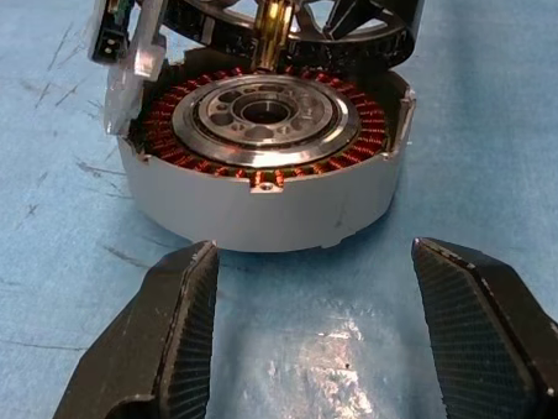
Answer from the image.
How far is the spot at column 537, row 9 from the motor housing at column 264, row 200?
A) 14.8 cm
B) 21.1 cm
B) 21.1 cm
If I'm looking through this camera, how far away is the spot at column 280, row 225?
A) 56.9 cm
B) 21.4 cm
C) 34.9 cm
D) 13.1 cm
D) 13.1 cm
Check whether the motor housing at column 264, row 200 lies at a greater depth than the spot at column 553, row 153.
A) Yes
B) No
B) No
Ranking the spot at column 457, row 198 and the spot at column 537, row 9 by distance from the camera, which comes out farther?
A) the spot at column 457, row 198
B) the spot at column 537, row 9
B) the spot at column 537, row 9
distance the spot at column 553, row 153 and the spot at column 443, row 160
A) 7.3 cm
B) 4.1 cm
B) 4.1 cm
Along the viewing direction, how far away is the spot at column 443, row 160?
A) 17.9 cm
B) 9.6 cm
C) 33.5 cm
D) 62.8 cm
A) 17.9 cm
